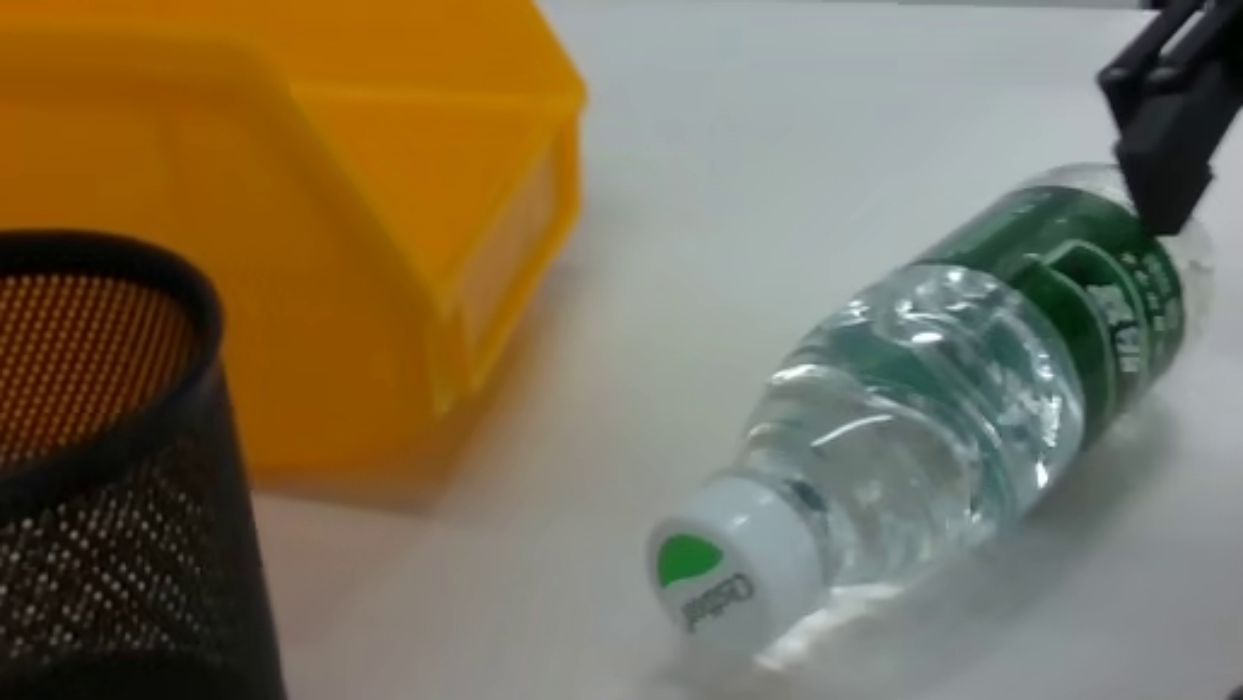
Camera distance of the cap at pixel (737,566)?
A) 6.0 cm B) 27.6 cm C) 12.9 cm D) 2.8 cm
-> B
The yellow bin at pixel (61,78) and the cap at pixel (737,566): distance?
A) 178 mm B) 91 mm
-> A
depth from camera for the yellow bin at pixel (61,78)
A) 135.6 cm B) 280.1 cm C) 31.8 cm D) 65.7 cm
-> C
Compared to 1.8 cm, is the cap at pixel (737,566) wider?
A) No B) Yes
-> B
